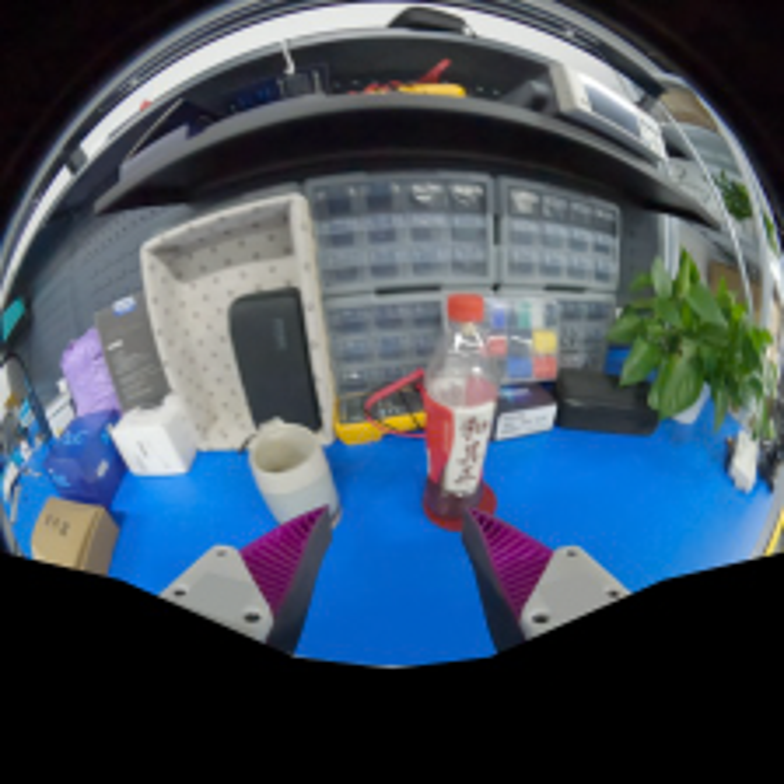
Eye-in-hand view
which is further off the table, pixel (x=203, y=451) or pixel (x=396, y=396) Pixel (x=396, y=396) is higher.
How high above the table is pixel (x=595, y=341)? It's 0.098 m up.
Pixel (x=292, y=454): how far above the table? Its height is 0.073 m.
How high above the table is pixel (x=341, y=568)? Its height is 0.000 m.
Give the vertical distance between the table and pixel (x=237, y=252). Its height is 0.293 m.
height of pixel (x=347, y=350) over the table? Its height is 0.108 m.
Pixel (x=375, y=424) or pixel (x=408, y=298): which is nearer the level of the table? It's pixel (x=375, y=424).
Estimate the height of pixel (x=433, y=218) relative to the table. It's 0.306 m up.
